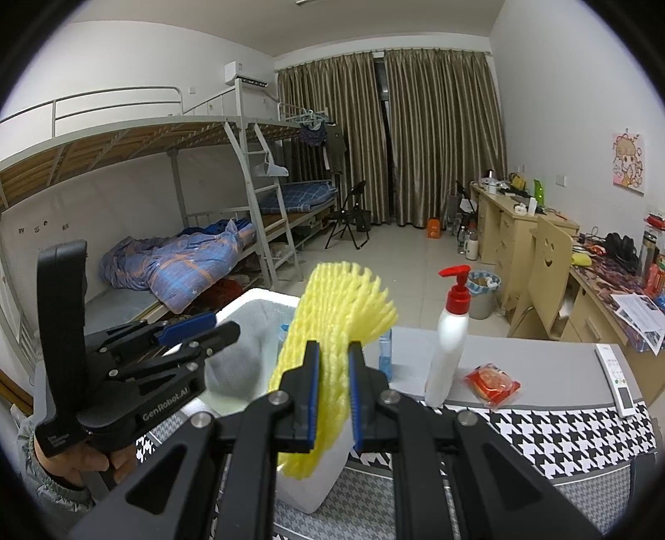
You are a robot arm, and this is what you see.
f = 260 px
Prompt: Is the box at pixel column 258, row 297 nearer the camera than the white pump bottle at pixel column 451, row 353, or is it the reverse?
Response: The white pump bottle

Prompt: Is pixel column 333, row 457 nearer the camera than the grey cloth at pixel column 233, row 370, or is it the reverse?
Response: Pixel column 333, row 457

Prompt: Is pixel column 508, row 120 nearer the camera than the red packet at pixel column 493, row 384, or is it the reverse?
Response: The red packet at pixel column 493, row 384

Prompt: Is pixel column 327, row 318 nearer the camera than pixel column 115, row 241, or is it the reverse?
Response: Pixel column 327, row 318

